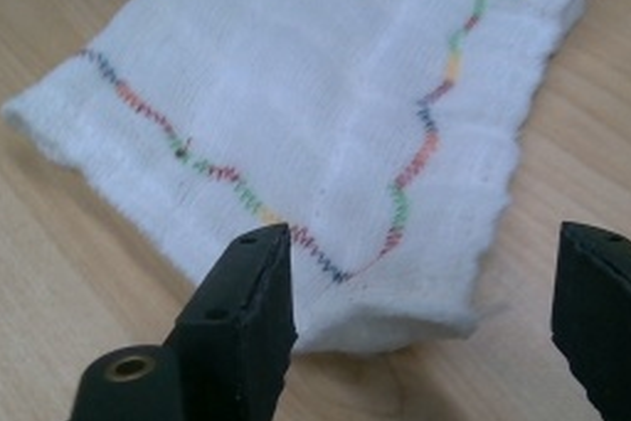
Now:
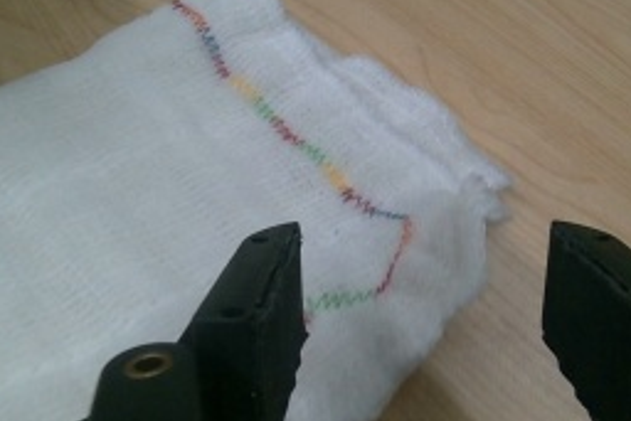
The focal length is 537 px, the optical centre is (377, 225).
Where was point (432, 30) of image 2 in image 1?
out of view
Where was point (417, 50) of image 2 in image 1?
out of view
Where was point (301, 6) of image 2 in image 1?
out of view
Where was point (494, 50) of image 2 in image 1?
out of view
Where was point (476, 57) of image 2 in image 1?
out of view
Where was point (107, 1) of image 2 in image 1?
out of view
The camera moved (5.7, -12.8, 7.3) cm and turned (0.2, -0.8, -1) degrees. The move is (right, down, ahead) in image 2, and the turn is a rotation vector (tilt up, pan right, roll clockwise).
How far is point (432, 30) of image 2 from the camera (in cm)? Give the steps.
Same point in image 1: out of view, so can't triangulate
Estimated depth ≈ 19.5 cm
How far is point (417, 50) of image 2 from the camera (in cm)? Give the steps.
Same point in image 1: out of view, so can't triangulate
Estimated depth ≈ 19.1 cm
